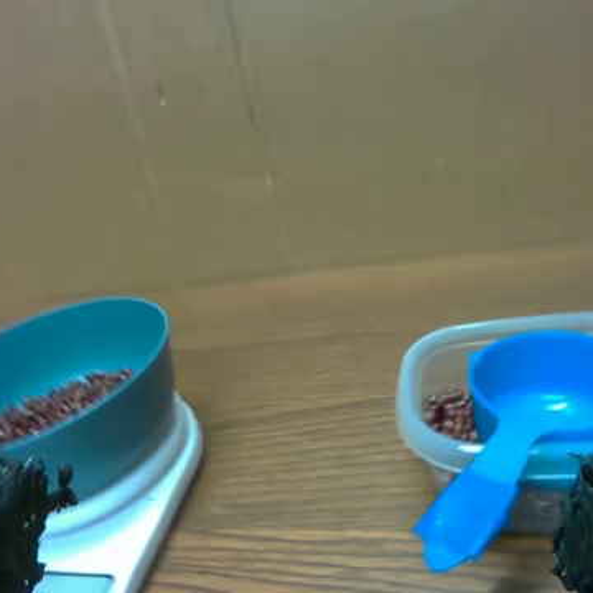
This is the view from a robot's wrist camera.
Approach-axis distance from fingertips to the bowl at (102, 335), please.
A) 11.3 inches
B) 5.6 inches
A

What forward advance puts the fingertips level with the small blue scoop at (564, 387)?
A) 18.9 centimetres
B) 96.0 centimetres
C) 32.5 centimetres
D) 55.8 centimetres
A

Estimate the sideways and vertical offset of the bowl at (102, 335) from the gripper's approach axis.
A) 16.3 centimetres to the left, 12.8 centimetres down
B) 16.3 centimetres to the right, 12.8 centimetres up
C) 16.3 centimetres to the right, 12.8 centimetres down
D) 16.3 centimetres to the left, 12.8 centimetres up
A

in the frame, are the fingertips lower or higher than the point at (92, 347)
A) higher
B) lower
B

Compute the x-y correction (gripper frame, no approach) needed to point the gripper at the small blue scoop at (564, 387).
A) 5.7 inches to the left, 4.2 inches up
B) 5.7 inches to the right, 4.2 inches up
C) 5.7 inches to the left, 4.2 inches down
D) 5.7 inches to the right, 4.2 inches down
D

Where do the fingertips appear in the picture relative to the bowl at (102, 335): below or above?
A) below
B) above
A

